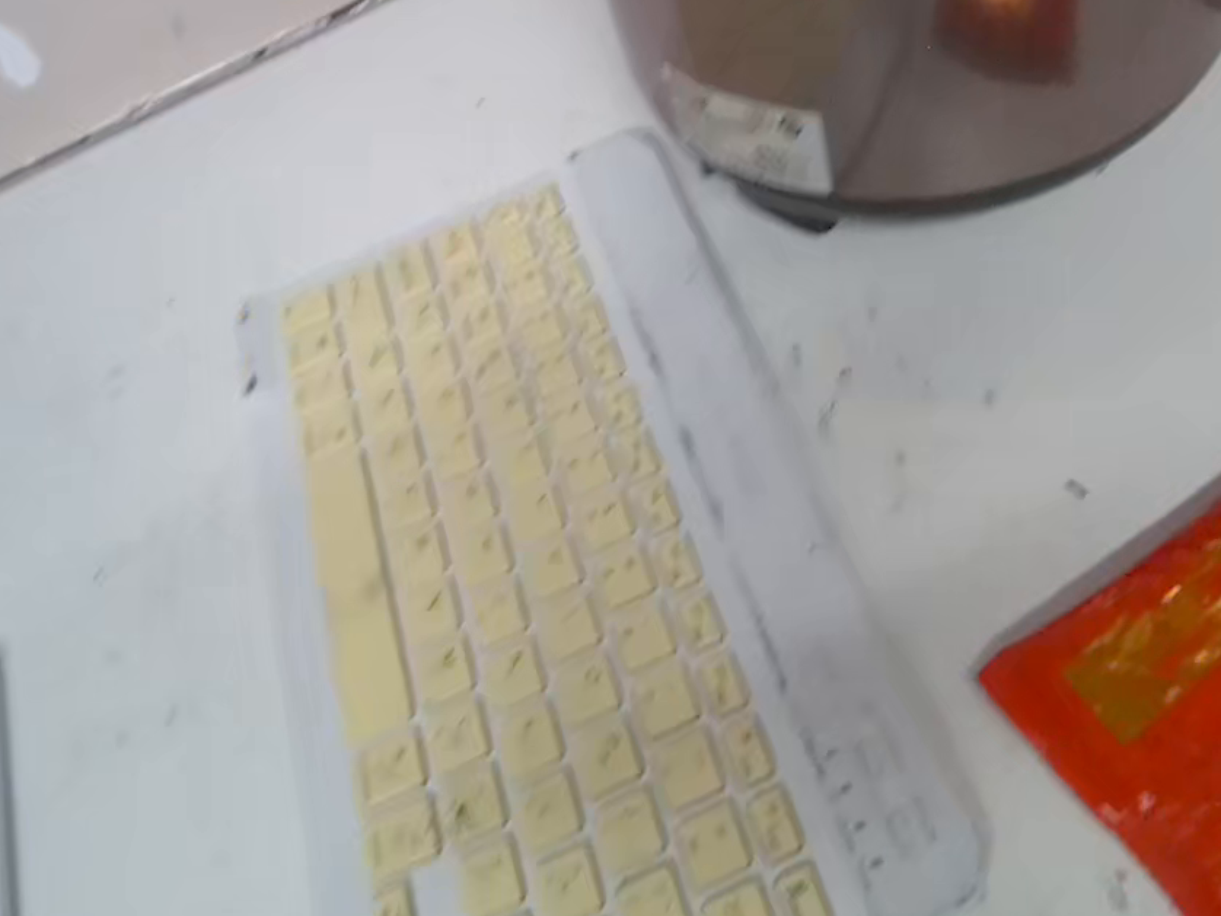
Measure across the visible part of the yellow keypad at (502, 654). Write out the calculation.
True span ≈ 10.2 cm
Endpoints: (339, 707), (707, 588)
Apparent span = √((707 − 339)² + (707 − 588)²) = 387 px
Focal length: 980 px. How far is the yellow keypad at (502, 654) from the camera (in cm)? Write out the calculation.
Depth = focal length × true span ÷ apparent span = 980 × 10.2 ÷ 387 = 25.8 cm
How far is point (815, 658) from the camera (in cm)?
24.2
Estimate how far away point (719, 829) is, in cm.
22.7
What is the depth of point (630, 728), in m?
0.243
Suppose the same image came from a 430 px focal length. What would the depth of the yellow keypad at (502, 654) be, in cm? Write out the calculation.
Depth = focal length × true span ÷ apparent span = 430 × 10.2 ÷ 387 = 11.3 cm
